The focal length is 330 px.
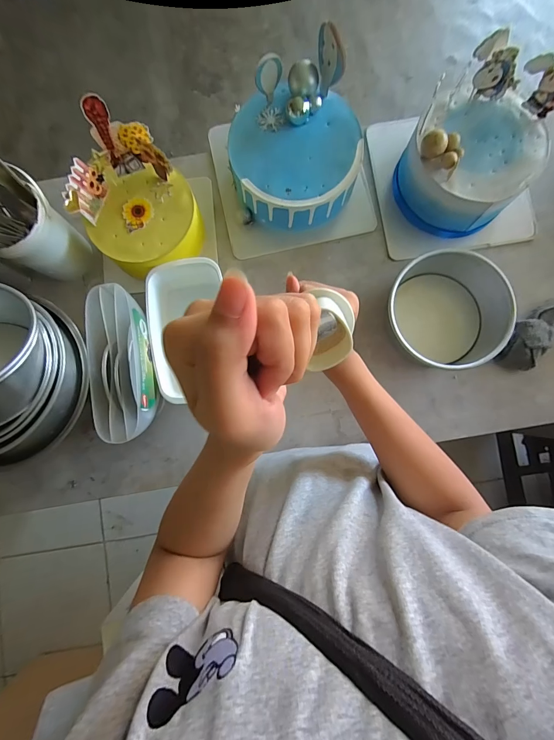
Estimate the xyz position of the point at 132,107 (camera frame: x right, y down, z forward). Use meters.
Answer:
(-0.574, -1.045, 1.312)

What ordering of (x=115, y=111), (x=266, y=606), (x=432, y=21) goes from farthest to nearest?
(x=432, y=21) > (x=115, y=111) > (x=266, y=606)

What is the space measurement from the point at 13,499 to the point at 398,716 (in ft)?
2.11

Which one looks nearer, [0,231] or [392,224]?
[0,231]

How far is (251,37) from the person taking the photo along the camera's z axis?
4.425ft

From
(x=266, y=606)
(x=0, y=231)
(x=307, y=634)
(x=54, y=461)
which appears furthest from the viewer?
(x=54, y=461)

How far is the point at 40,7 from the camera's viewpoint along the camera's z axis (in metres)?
1.52

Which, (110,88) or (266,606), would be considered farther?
(110,88)

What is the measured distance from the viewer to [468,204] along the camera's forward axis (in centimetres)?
50.4

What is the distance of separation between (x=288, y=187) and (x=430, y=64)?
4.844ft

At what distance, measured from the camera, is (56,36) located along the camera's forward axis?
1585mm

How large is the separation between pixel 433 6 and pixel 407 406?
1.90 metres

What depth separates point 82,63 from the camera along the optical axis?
1343 millimetres

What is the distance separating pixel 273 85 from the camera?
0.52 m

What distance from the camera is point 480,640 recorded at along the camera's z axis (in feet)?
0.54

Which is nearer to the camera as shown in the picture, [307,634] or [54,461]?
[307,634]

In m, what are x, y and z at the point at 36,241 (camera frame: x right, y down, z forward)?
(-0.359, -0.192, 0.492)

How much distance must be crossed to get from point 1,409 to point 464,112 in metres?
0.80

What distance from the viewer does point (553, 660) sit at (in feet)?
0.50

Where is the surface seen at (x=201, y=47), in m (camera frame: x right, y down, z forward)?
(-0.320, -1.356, 1.390)

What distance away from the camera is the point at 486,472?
1.12 metres

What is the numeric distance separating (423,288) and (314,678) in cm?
55.9

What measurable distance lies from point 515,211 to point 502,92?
186 mm
